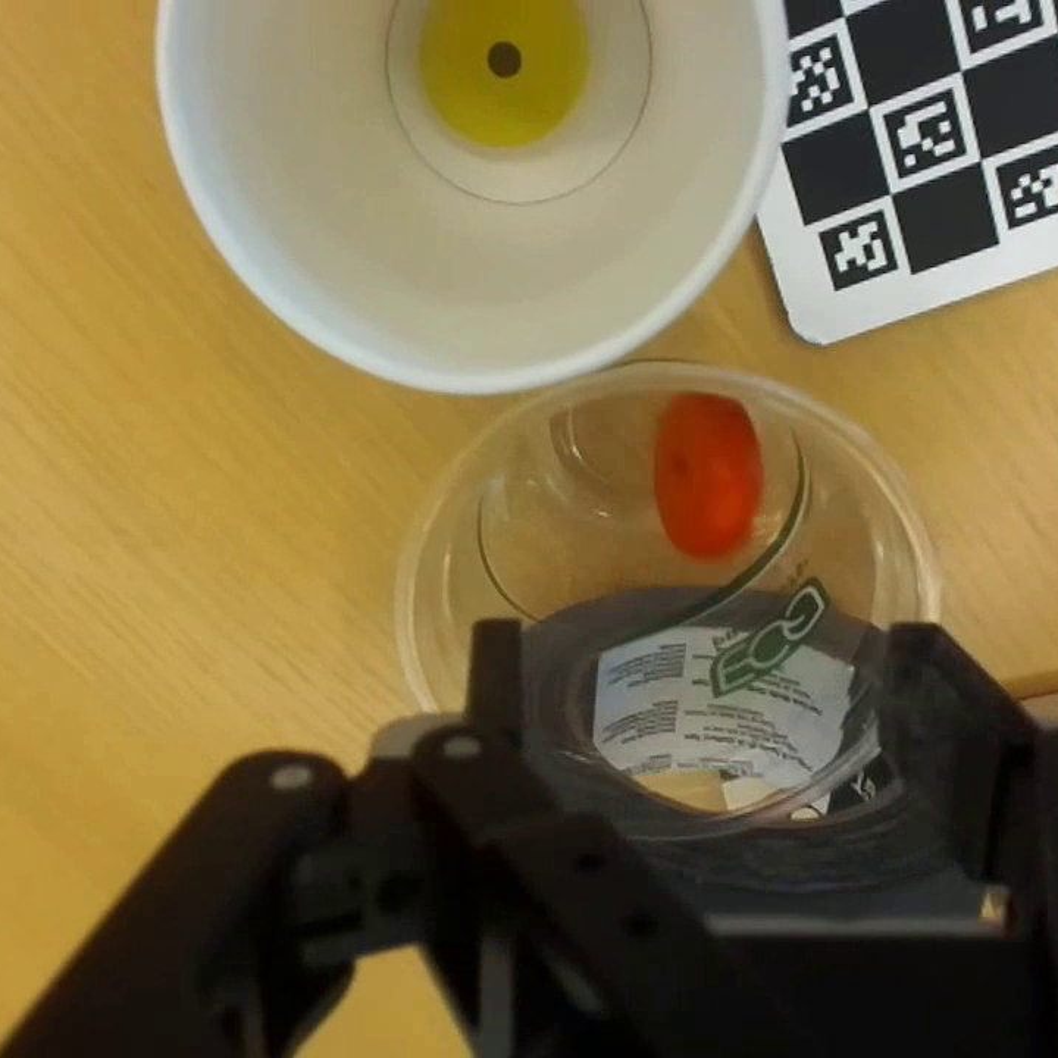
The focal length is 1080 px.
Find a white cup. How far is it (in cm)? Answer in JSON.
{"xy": [478, 266], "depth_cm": 21.8}
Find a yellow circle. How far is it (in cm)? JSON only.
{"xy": [503, 46], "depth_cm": 24.0}
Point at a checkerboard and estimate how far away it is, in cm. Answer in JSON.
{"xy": [1019, 130], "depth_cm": 24.0}
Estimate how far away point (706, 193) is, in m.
0.17
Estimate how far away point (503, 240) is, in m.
0.24
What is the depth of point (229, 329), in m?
0.29
